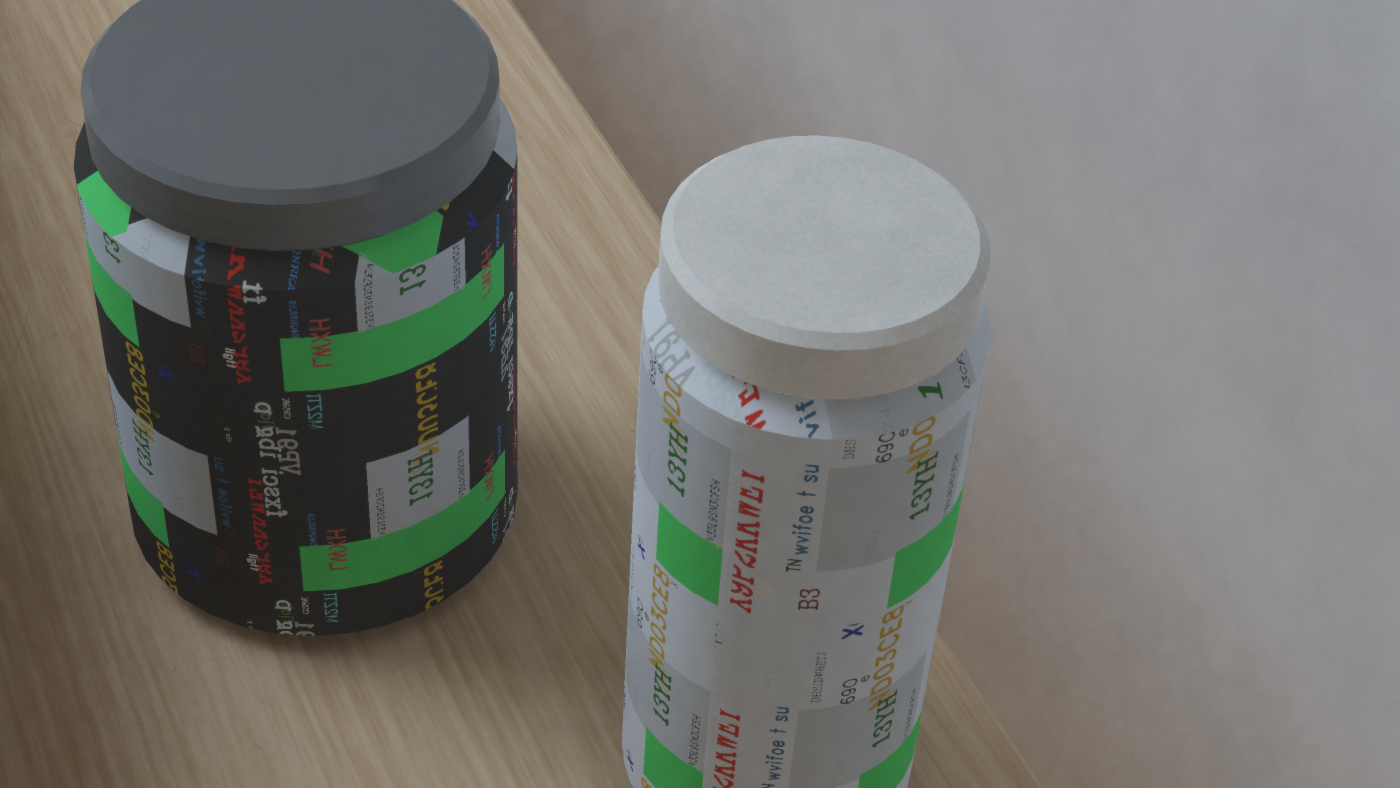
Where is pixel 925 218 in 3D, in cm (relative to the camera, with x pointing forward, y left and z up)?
(40.8, -3.9, 3.0)

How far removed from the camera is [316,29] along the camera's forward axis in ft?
1.561

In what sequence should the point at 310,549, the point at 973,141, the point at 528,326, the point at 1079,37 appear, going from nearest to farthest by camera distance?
the point at 310,549 < the point at 528,326 < the point at 1079,37 < the point at 973,141

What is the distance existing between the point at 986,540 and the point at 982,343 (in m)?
0.518

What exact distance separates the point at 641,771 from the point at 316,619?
3.24 inches

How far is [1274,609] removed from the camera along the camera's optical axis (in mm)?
744

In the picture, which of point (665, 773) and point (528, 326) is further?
point (528, 326)

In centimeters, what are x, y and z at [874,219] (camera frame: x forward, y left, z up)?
(40.7, -3.0, 3.0)

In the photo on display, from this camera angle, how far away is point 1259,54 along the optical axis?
26.65 inches

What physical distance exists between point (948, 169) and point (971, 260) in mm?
479

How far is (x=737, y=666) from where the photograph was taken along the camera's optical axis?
1.441 ft

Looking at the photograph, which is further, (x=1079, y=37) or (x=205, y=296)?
(x=1079, y=37)

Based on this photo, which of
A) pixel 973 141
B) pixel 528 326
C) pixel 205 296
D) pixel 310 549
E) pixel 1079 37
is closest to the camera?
pixel 205 296

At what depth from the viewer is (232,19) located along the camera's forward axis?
1.564ft

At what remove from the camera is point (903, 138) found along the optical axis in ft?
2.958

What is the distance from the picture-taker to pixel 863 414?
39.7cm

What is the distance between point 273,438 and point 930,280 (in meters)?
0.150

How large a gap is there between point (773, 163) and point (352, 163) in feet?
0.273

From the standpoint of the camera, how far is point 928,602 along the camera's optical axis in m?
0.444

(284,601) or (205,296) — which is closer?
(205,296)

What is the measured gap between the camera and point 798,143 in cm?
42.2

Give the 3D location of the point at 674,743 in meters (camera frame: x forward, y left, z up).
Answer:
(0.465, 0.005, -0.069)

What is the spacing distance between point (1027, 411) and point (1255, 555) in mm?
138
